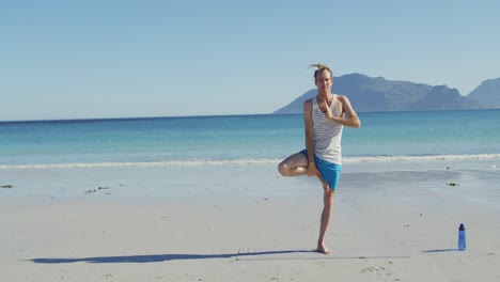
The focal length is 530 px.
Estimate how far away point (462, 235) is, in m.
6.318
